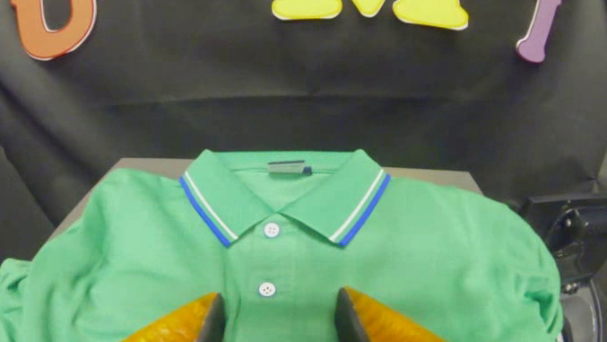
[request] I need the actual distance from pixel [45, 170] to pixel [177, 283], not the on-screen one. Report lengths in centimetres. Round it.
[reply] 91
[request] Need the closer of pixel [177, 283] and pixel [474, 115] to the camera.
[reply] pixel [177, 283]
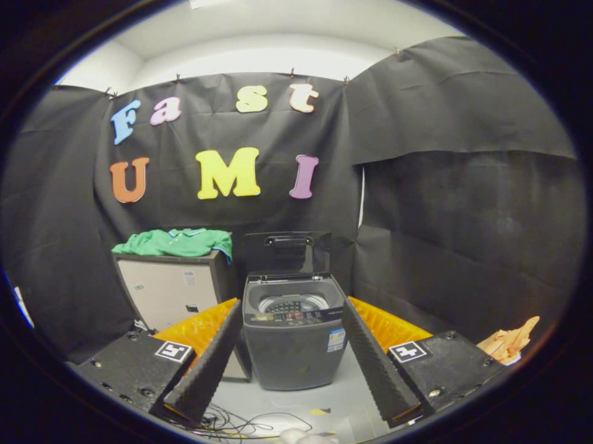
[request] I need the actual distance from pixel [196, 304] to the beige cabinet at [170, 287], not the on-screen one. Report lengths in centimetres. Round it.
[reply] 13
[request] Need the closer of pixel [227, 110] and the beige cabinet at [170, 287] to the camera.
[reply] beige cabinet at [170, 287]
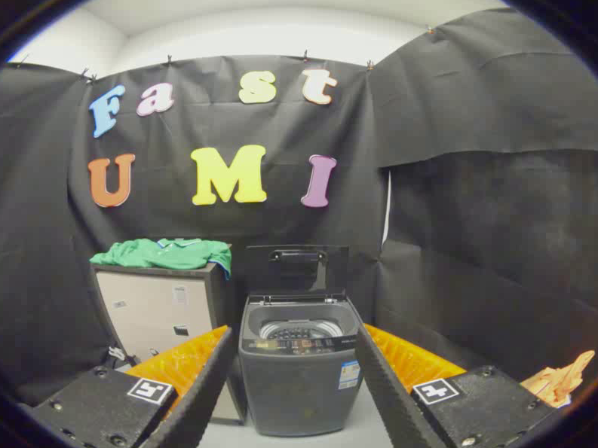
[request] I need the actual distance from pixel [140, 161] to pixel [109, 233], not the on-screen one. Report lengths in centimetres. Round it.
[reply] 47
[request] Need the closer of pixel [164, 121] and pixel [442, 128] to the camera.
[reply] pixel [442, 128]
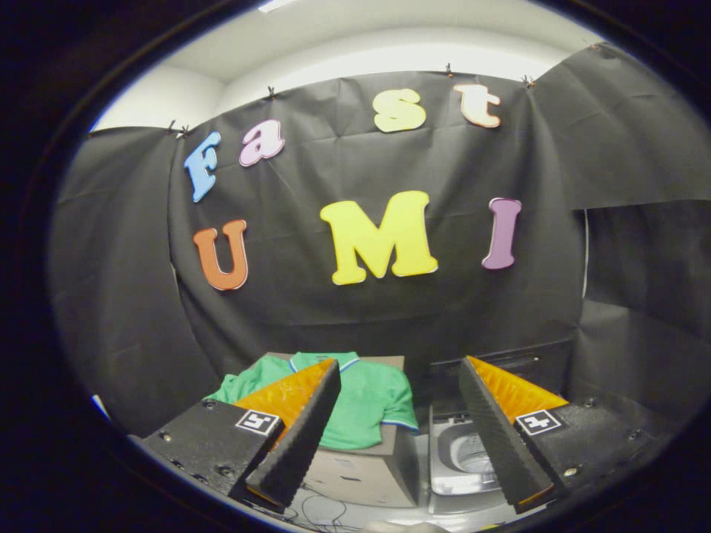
[request] I need the actual distance from pixel [301, 309] to pixel [566, 295], not the on-screen one. Report lengths in centimetres. Round it.
[reply] 112
